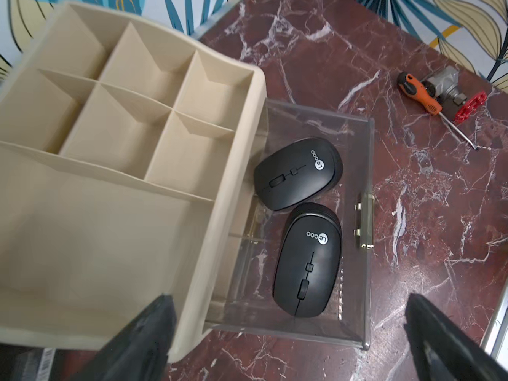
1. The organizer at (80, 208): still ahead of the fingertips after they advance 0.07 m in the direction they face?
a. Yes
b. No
a
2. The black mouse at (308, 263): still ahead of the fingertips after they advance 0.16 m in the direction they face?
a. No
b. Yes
a
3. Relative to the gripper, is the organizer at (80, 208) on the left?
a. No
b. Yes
b
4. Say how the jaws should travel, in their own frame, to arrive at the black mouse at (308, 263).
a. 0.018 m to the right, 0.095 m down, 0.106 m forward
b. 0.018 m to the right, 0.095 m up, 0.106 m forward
a
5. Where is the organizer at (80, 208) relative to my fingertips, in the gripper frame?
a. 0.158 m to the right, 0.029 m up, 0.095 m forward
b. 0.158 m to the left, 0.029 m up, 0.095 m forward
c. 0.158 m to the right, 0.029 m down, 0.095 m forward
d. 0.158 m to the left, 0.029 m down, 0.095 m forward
d
